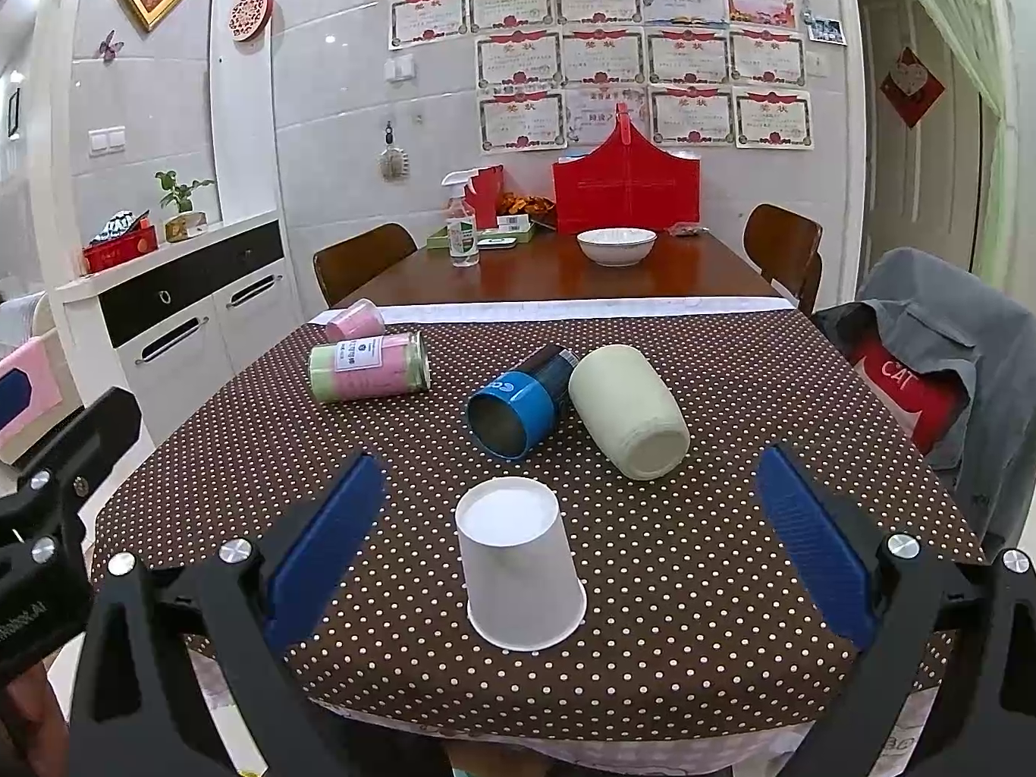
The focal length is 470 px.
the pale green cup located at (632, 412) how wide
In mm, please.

72 mm

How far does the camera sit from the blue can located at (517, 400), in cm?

37.2 cm

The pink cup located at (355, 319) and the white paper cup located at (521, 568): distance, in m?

0.503 m

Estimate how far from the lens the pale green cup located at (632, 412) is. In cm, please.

34.4 cm

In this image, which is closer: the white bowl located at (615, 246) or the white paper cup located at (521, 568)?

the white paper cup

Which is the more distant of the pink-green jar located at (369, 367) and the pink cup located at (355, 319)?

the pink cup

